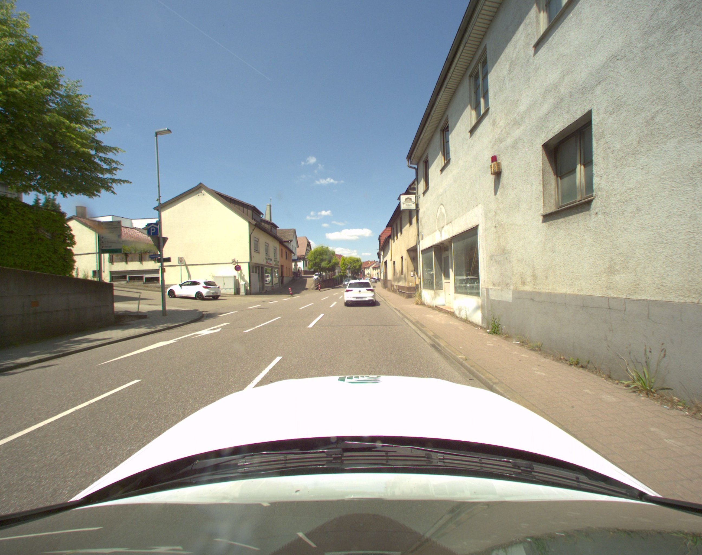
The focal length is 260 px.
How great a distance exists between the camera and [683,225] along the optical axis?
2.55 metres

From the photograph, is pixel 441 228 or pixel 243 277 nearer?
pixel 441 228

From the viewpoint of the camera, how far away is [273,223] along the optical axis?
111ft

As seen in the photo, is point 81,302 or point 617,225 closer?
point 617,225

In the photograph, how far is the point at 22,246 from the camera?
8.62 m

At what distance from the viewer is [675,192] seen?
261 cm

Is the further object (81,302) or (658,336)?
(81,302)

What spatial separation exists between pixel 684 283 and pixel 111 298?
13.8 m

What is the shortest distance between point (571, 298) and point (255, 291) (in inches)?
1086

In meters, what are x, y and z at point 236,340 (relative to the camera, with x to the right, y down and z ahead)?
(-2.94, 1.56, 6.45)

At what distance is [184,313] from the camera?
12.7 m

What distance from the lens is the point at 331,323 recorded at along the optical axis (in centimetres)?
900

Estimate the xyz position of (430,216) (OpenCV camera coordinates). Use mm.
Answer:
(3141, -2463, 11009)

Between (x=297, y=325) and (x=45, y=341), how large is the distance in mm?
6706

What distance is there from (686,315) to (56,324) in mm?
13043

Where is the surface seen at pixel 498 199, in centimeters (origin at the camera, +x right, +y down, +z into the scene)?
(316, -168, 583)

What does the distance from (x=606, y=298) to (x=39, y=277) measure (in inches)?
496

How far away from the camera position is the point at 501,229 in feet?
18.7

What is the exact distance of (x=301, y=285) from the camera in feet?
141

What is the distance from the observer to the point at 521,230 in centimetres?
505

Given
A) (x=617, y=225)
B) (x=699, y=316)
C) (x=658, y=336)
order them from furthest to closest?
(x=617, y=225) → (x=658, y=336) → (x=699, y=316)

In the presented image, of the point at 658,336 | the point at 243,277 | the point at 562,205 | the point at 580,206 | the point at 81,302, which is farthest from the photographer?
the point at 243,277

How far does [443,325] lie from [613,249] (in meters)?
4.56
